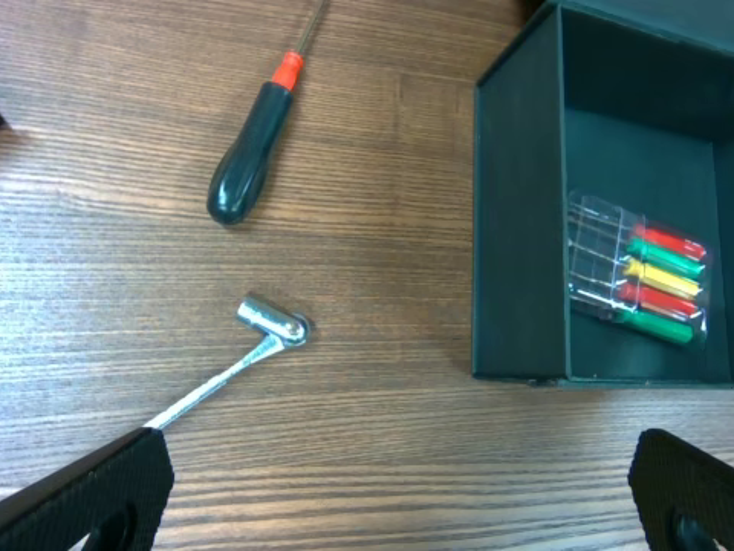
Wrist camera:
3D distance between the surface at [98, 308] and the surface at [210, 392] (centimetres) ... 6.2
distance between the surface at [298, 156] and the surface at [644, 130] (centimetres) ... 24.1
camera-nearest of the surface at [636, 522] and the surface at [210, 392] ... surface at [210, 392]
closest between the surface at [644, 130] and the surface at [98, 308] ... surface at [98, 308]
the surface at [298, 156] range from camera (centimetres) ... 26.7
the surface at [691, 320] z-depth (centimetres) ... 30.2
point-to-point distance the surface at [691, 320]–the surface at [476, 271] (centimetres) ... 15.1
